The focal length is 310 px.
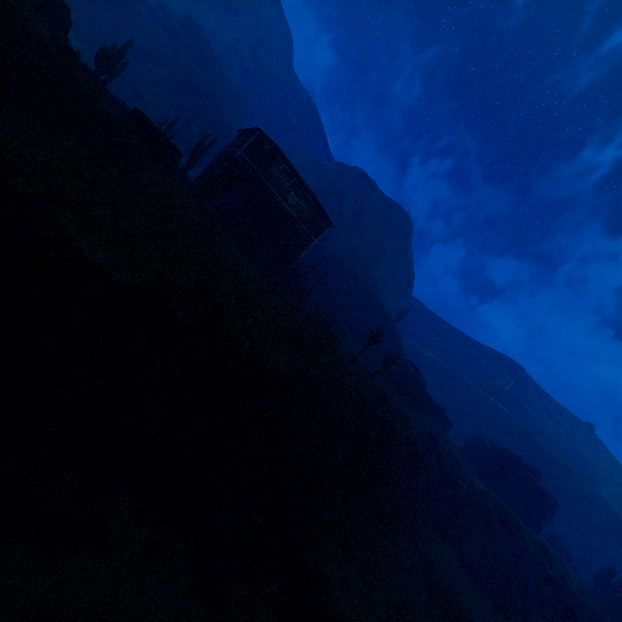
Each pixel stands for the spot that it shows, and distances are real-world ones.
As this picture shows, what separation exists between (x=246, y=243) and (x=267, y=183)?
17.5ft

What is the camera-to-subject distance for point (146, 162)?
55.5 feet

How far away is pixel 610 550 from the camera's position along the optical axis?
149 ft

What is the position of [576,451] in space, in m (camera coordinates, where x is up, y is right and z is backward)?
(-30.82, 58.33, -68.25)

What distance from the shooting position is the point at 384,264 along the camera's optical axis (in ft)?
197

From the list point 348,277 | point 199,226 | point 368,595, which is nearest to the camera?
point 368,595

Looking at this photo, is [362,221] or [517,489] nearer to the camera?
[517,489]

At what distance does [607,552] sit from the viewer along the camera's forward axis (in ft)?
147

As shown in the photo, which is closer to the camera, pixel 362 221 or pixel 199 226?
pixel 199 226

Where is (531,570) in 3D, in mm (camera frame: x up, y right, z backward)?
(-20402, 17275, -24406)

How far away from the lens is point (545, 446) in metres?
55.5

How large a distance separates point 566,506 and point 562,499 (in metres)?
1.04

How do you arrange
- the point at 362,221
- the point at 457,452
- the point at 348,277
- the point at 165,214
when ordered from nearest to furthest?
the point at 165,214, the point at 457,452, the point at 348,277, the point at 362,221

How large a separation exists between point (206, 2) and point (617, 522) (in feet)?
428

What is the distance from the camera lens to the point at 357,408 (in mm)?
18891

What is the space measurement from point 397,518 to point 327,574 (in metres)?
7.62

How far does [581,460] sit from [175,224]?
90.2 m

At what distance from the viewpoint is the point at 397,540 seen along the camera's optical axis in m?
17.3

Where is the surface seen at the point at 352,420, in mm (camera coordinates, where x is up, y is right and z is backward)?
(-6251, 2362, -17781)

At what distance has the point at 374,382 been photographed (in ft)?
86.6

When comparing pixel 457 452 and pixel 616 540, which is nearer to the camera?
pixel 457 452

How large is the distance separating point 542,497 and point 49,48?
53295 mm

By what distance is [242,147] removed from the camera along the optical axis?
23750mm
